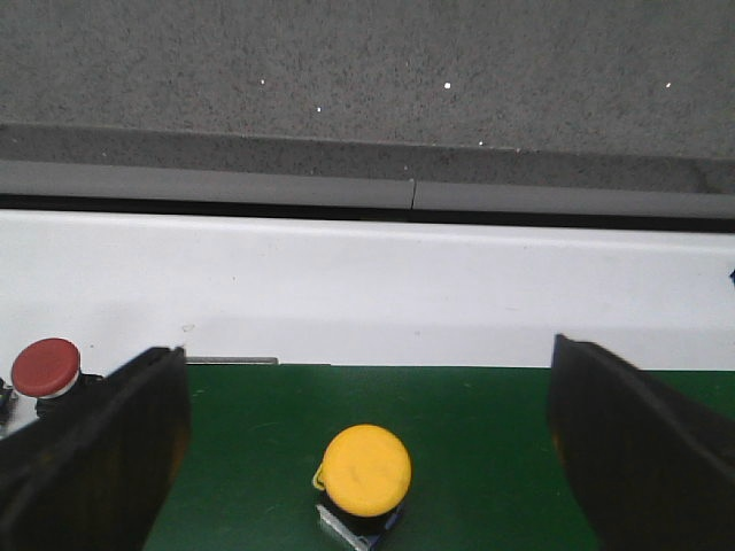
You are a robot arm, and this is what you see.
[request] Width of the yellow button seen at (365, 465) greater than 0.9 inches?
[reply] Yes
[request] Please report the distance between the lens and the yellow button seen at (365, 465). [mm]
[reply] 255 millimetres
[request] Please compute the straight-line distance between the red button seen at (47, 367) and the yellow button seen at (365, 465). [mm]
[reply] 206 millimetres
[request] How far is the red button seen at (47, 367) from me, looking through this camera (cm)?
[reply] 33.6 centimetres
